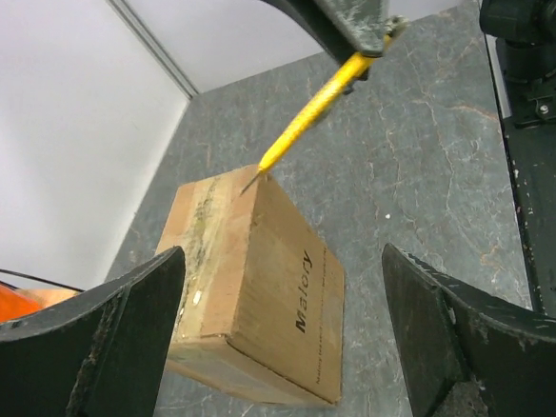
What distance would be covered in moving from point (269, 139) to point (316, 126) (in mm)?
101

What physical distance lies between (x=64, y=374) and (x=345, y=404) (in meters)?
0.389

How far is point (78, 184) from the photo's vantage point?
2.469 ft

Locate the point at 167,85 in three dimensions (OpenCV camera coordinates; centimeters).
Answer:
(-29.5, -32.9, 99.8)

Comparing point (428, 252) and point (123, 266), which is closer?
point (428, 252)

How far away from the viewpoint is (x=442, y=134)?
1.766 feet

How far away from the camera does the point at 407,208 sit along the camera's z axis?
49.6 cm

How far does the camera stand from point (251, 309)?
27.8 cm

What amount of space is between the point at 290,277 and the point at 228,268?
0.264ft

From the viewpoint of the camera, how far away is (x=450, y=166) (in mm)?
502

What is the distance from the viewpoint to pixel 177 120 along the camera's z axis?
101.0cm

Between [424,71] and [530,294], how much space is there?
41.7 centimetres

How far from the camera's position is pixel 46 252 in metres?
0.682

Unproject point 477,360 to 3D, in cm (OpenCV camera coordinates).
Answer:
(4.1, 3.1, 7.5)

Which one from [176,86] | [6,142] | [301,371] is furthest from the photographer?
[176,86]

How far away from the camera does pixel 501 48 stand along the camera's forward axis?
0.543m

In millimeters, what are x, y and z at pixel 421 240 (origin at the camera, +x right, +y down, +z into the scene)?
(179, 40, 461)

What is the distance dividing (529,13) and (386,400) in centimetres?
45.2

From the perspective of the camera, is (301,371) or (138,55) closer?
(301,371)

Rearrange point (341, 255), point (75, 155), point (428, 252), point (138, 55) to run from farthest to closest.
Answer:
point (138, 55)
point (75, 155)
point (341, 255)
point (428, 252)

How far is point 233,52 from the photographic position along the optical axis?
3.046ft

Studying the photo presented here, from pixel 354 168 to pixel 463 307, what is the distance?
513 millimetres
